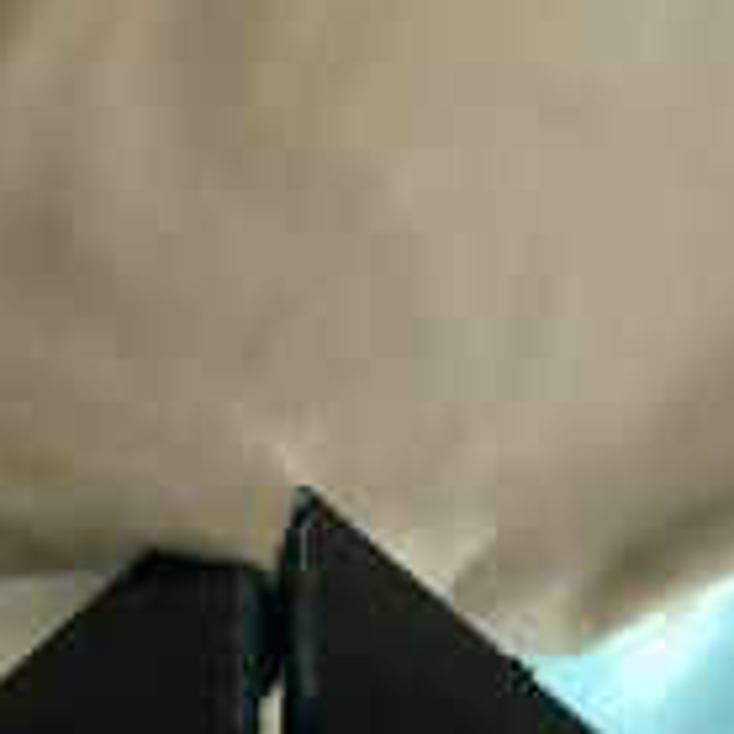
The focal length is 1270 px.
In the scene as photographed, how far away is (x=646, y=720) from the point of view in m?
0.561

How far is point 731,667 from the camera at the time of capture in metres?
0.613

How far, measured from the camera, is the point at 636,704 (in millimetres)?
545

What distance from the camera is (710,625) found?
0.574 metres

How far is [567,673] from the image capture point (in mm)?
484
